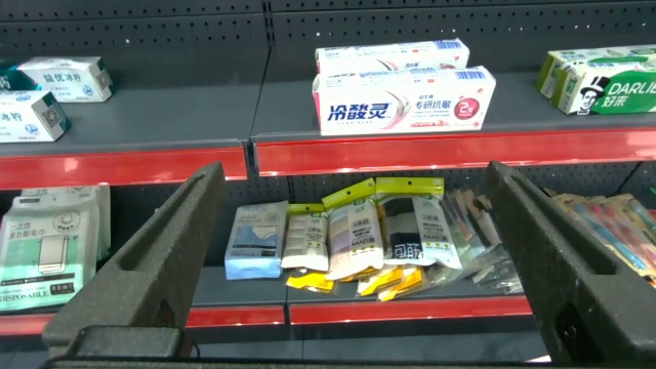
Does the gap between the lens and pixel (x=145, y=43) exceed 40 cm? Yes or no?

Yes

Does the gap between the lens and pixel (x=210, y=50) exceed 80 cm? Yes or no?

No

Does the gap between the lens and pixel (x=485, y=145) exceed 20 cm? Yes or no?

Yes

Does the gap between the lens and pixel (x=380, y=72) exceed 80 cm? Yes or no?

No

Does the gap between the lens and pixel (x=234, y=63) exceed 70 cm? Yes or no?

No

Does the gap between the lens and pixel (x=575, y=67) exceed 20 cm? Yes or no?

Yes

